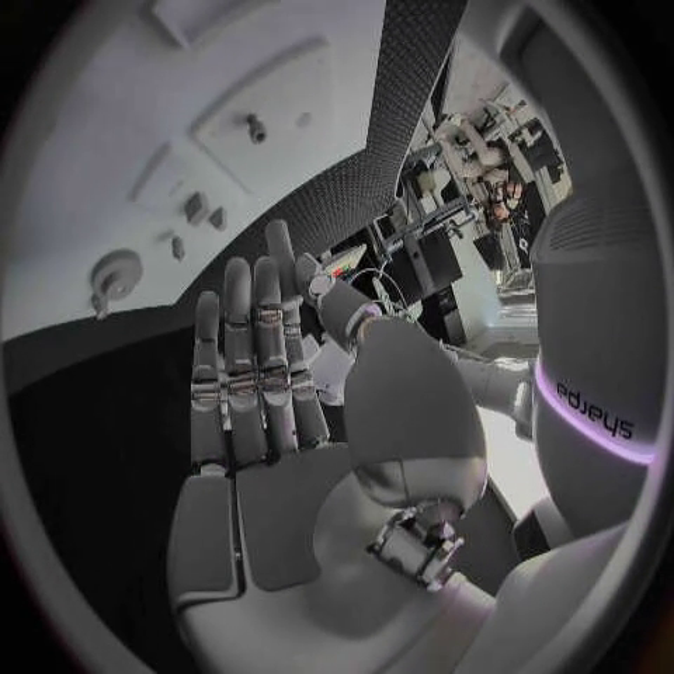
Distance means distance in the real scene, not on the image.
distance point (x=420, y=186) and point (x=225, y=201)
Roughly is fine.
Around 52 in, point to point.
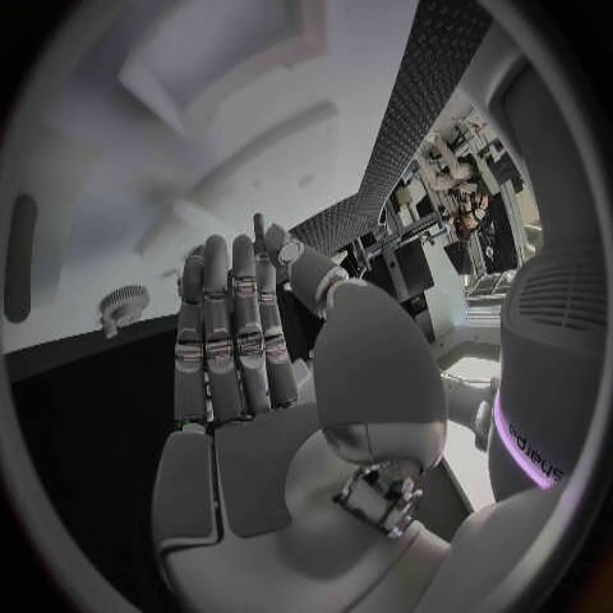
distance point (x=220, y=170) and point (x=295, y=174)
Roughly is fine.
Around 3 in, point to point.
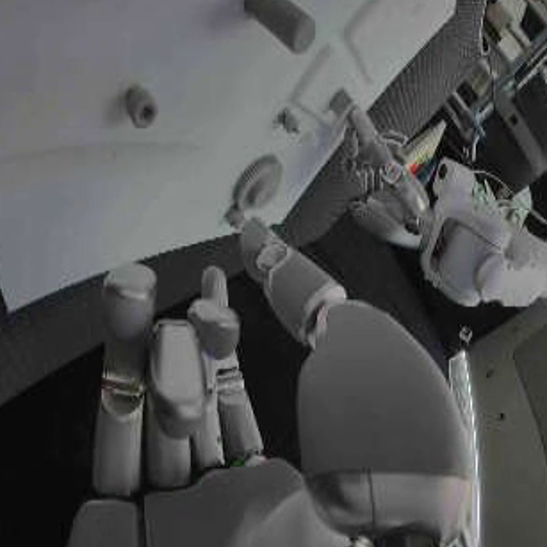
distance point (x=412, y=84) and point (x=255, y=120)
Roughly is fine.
Around 13 in, point to point.
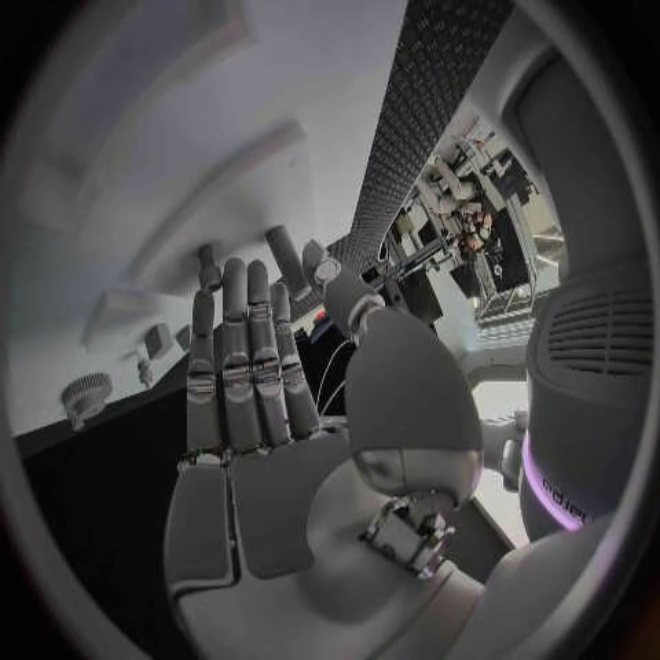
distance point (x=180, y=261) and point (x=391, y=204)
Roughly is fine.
Around 10 in, point to point.
